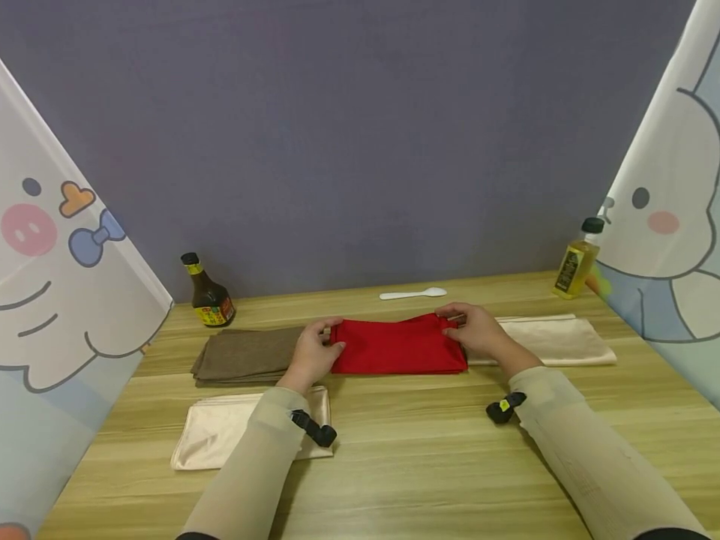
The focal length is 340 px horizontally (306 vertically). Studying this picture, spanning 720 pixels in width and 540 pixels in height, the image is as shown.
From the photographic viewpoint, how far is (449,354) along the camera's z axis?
2.066 ft

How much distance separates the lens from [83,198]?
0.584 meters

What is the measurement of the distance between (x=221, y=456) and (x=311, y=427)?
0.518ft

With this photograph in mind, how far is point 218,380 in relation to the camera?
621mm

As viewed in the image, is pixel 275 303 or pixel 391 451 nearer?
pixel 391 451

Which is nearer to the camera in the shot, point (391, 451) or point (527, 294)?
point (391, 451)

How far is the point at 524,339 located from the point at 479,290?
178mm

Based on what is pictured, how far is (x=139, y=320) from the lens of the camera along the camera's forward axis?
0.710m

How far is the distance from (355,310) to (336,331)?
91mm

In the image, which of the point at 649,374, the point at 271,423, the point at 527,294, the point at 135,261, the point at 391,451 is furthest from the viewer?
the point at 527,294

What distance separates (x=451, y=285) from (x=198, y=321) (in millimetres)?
631

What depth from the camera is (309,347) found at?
0.559m

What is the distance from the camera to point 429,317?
68.5 centimetres

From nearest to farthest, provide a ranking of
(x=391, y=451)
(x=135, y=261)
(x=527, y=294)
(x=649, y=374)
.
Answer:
(x=391, y=451), (x=649, y=374), (x=135, y=261), (x=527, y=294)

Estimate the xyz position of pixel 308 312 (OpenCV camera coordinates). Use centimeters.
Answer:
(-11.8, 10.6, 76.0)

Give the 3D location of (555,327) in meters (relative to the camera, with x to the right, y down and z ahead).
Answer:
(0.376, 0.124, 0.675)

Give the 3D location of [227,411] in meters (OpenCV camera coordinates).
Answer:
(-0.231, 0.273, 0.578)

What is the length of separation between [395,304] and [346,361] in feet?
0.622

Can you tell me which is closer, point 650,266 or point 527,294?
point 650,266

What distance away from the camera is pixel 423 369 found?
623mm

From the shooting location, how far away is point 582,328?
0.670 m

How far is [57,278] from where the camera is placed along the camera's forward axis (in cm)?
53.3

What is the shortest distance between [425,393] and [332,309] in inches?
10.98
